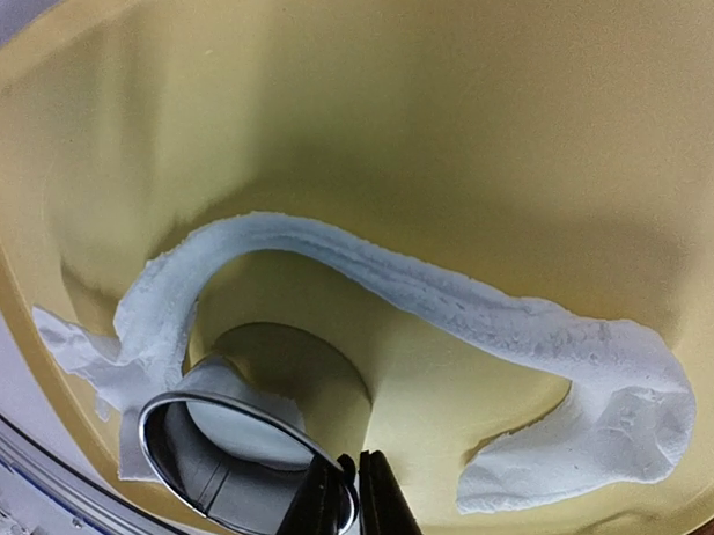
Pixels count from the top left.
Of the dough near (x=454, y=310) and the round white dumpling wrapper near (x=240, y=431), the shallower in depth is the dough.
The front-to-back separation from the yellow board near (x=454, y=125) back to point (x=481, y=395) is 2.7 centimeters.
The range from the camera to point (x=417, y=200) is 8.6 centimeters.
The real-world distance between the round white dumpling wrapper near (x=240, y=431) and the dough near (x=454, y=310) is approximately 7.1 centimeters.
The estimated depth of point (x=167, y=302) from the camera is 9.8 centimeters.
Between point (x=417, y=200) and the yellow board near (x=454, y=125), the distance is 1.8 centimeters.
